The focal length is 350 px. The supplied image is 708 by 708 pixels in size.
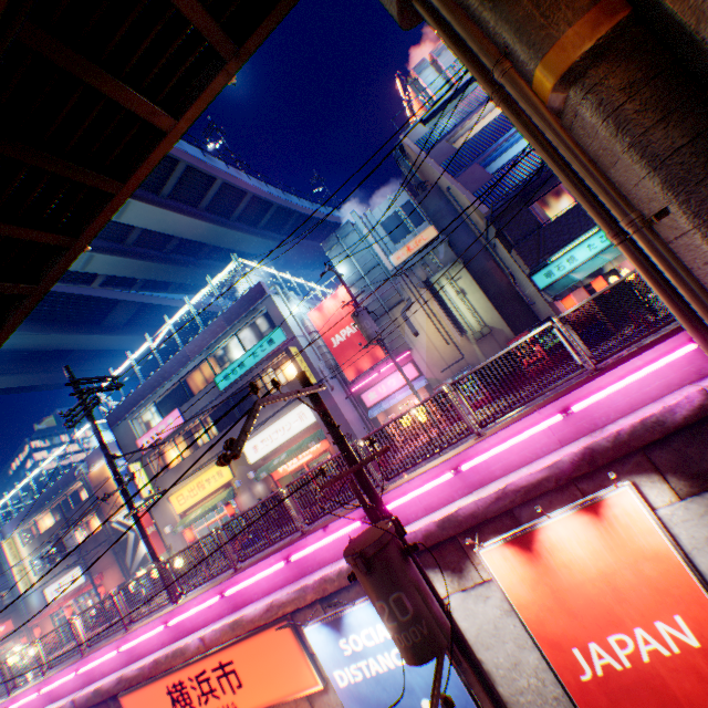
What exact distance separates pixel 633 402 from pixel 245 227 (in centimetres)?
3444

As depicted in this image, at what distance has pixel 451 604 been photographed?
23.2ft

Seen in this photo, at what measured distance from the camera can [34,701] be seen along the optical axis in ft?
40.4

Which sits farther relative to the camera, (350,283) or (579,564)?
(350,283)

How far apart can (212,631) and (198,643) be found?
647 millimetres

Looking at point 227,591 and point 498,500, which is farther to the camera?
point 227,591

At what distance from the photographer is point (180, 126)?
7.00 m

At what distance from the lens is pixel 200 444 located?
23.8 metres

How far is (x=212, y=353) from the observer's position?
22.7 m

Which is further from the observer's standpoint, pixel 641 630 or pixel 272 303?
pixel 272 303

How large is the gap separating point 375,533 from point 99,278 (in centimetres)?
3426

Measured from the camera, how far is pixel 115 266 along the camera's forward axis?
2788 cm

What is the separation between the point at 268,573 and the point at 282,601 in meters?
0.92

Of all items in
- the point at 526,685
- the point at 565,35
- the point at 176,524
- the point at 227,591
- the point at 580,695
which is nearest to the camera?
the point at 565,35

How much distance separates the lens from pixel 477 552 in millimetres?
6262

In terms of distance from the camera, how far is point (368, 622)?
6.96 m

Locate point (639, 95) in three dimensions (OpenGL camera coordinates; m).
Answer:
(3.19, 2.88, -3.95)

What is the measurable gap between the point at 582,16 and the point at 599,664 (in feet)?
29.7

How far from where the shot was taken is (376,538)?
4.92 m

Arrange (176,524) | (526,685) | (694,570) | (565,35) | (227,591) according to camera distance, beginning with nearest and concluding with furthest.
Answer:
(565,35), (694,570), (526,685), (227,591), (176,524)

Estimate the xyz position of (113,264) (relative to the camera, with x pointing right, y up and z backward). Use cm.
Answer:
(-1879, 695, -2764)

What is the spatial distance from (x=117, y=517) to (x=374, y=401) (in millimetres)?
24764

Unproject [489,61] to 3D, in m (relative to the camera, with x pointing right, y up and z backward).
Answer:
(1.83, 3.96, -4.79)
